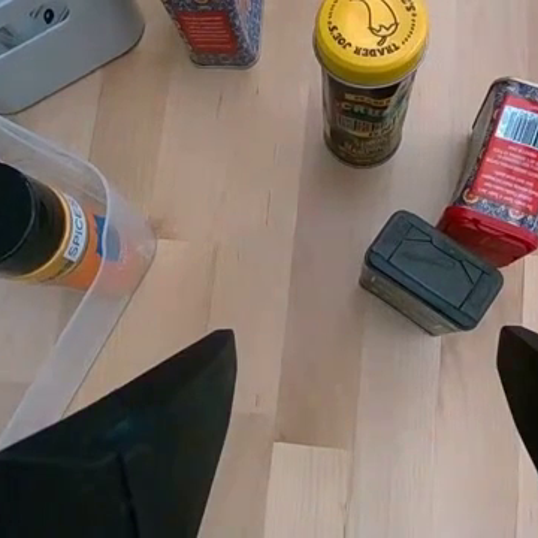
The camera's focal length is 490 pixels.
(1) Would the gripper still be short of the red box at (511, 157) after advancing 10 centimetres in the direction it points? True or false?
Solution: True
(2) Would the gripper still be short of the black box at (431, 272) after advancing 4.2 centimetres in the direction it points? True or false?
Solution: True
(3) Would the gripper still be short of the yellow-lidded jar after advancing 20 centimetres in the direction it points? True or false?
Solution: False
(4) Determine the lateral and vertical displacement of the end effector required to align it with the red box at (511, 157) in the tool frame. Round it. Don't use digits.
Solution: Right by eight centimetres / up by two centimetres
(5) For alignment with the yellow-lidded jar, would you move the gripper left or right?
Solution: Right
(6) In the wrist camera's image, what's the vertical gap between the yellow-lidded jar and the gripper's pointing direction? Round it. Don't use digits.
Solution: Up by six centimetres
